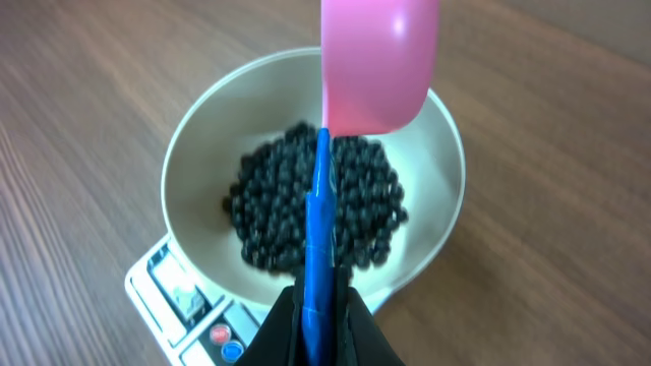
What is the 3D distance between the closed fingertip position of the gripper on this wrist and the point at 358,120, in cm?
6.1

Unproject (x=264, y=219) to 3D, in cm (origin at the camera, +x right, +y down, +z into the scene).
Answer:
(-3.8, 2.4, 21.9)

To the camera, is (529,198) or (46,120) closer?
(529,198)

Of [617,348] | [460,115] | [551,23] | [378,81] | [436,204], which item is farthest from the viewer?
[551,23]

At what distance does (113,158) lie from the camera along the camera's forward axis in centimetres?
32.8

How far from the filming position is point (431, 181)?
204mm

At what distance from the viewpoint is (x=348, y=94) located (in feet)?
0.361

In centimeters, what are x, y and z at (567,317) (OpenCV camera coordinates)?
(16.8, 9.3, 22.4)

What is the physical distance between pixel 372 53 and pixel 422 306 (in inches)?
7.65

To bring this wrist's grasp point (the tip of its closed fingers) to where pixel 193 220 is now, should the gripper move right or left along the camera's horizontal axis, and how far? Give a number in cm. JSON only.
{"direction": "left", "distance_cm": 7.7}

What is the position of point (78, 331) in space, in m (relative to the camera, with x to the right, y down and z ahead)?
(-0.189, 0.116, 0.253)

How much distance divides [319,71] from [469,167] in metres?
0.152

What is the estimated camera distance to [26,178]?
12.92 inches

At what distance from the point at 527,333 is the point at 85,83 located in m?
0.498

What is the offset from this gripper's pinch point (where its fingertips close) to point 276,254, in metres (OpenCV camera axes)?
(-0.029, 0.012, 0.118)

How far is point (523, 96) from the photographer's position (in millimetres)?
311

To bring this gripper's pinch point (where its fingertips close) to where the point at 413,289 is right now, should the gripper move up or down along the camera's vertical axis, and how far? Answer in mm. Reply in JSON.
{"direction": "down", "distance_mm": 44}

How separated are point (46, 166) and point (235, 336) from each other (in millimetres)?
276

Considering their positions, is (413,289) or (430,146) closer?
(430,146)

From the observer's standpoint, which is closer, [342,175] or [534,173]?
[342,175]

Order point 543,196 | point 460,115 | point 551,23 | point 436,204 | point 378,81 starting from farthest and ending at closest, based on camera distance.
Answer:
point 551,23 → point 460,115 → point 543,196 → point 436,204 → point 378,81

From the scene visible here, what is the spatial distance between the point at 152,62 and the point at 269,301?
0.350 metres

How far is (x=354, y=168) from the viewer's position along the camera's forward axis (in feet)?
0.763

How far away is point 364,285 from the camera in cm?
19.6

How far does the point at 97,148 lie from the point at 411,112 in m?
0.343

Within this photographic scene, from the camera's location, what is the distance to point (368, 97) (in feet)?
0.363

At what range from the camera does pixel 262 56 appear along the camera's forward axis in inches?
14.68
